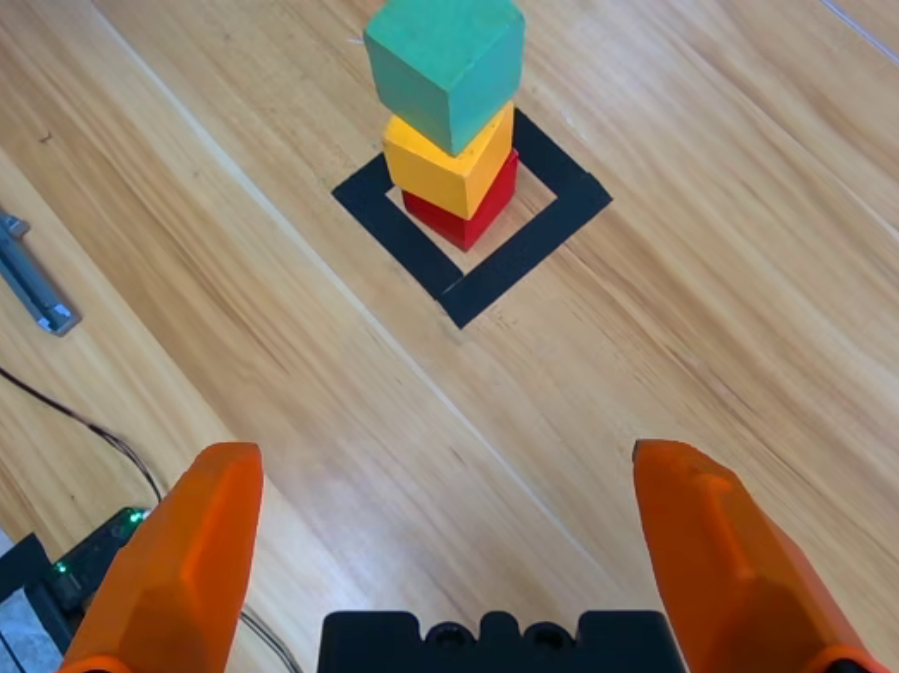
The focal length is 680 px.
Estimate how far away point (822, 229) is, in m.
0.328
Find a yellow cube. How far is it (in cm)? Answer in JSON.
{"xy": [453, 181], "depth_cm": 27.4}
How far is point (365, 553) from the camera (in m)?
0.322
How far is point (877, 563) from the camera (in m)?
0.302
